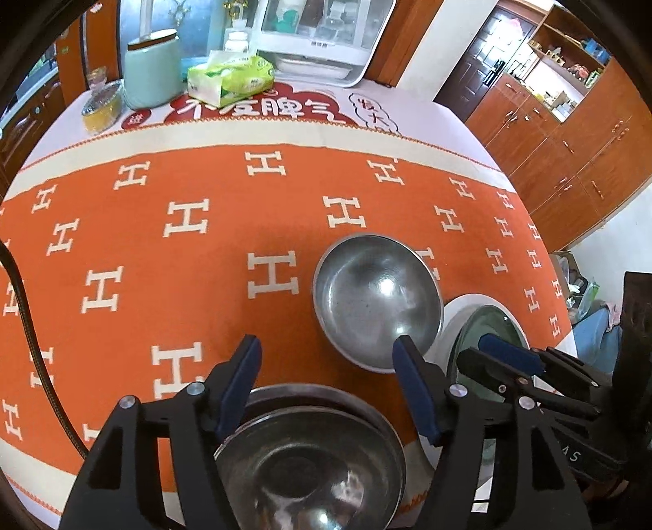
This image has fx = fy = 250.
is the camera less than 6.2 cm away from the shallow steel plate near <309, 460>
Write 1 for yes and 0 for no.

0

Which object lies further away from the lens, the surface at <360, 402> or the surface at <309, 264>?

surface at <309, 264>

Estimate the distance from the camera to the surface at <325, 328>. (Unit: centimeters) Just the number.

15.8

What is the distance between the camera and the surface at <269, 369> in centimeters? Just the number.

18.7

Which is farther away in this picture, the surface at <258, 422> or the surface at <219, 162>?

surface at <219, 162>

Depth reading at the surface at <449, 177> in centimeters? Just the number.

39.1

